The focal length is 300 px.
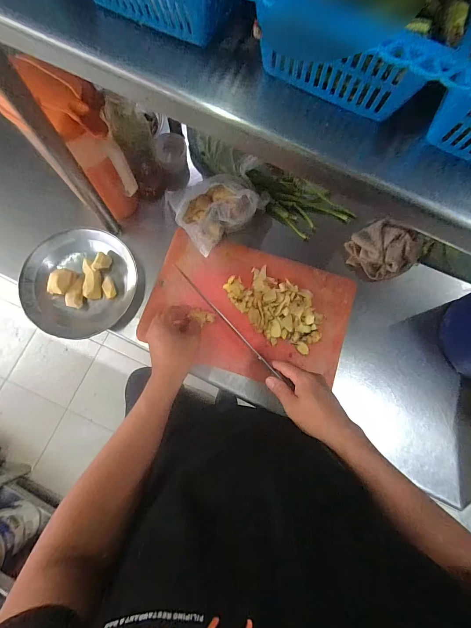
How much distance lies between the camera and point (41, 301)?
528 mm

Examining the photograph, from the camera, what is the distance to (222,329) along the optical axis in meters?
0.53

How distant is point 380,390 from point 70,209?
711 mm

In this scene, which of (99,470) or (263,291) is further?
(263,291)

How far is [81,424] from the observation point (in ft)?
4.02

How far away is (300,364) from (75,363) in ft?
3.59

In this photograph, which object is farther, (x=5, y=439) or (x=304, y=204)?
(x=5, y=439)

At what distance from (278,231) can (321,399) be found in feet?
1.12

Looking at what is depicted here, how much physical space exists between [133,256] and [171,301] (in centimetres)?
10.5

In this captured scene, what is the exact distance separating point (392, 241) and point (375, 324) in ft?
0.51

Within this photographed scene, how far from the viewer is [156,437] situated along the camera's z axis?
1.297 ft

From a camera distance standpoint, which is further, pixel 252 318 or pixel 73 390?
pixel 73 390

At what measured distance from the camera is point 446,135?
0.16 m

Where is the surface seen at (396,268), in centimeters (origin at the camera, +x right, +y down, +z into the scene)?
(30.0, -8.6, 56.2)

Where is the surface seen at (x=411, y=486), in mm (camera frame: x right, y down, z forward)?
(216, 211, 368)

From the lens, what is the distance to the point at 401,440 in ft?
1.73

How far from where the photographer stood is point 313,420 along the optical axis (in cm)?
39.4

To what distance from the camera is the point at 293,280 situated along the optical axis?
1.865 feet

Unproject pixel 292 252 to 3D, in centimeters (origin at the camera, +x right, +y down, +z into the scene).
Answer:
(11.3, -12.3, 59.9)

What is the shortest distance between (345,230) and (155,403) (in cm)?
46.3

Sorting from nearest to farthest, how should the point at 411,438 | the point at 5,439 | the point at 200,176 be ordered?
the point at 411,438, the point at 200,176, the point at 5,439

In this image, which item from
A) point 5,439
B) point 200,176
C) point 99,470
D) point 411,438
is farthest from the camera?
point 5,439

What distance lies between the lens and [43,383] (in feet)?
4.10
